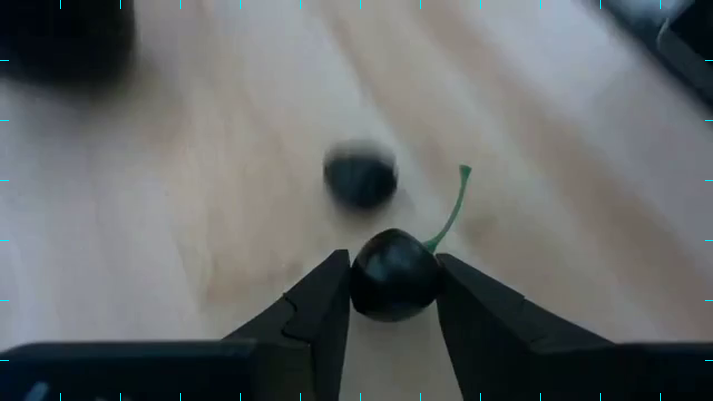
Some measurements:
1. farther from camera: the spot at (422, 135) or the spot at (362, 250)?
The spot at (422, 135)
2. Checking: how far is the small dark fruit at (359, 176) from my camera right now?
Roughly 11.8 cm
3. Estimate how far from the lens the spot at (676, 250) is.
Roughly 13.6 cm
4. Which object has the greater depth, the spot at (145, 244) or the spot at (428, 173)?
The spot at (428, 173)
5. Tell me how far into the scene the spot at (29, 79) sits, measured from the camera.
Roughly 11.4 cm
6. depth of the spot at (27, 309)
Roughly 10.8 cm
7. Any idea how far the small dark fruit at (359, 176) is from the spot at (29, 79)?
Roughly 11.0 cm
